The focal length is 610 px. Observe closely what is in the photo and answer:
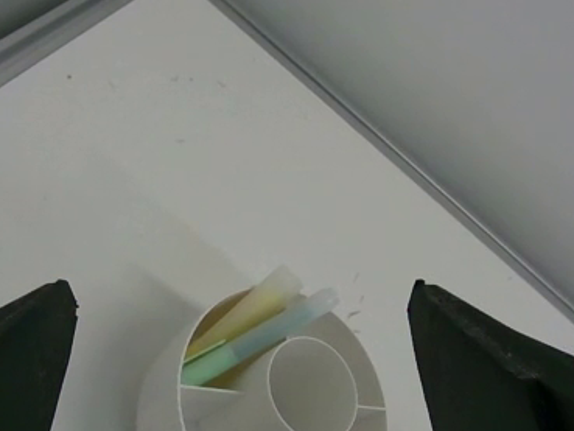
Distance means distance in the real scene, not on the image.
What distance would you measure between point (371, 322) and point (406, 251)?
105 millimetres

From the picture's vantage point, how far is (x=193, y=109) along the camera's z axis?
56.1 centimetres

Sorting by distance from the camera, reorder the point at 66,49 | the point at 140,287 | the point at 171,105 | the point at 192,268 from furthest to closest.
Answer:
the point at 171,105 → the point at 66,49 → the point at 192,268 → the point at 140,287

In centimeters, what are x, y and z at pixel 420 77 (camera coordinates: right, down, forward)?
(15.6, -16.2, 71.8)

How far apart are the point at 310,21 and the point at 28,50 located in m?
0.35

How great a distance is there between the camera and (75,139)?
477mm

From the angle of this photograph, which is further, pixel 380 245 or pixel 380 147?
pixel 380 147

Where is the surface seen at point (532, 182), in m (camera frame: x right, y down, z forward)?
(0.295, -0.039, 0.741)

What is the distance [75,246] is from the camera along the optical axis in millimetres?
434

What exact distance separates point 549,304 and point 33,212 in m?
0.58

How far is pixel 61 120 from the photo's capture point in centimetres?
47.8

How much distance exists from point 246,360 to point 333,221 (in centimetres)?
24.7

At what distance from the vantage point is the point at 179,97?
0.56 metres

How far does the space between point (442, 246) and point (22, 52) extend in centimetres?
45.4

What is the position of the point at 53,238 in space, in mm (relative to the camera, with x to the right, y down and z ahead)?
(-166, 17, 427)

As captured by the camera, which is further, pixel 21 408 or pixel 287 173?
pixel 287 173

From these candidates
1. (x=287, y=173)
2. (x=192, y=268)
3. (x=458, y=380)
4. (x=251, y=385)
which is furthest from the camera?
(x=287, y=173)

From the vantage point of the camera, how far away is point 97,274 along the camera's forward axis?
43.3 centimetres

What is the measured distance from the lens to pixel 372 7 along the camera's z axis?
27.27 inches

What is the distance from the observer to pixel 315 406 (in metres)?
0.39

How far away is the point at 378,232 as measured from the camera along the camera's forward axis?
2.027ft

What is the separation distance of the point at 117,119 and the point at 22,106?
3.01 inches
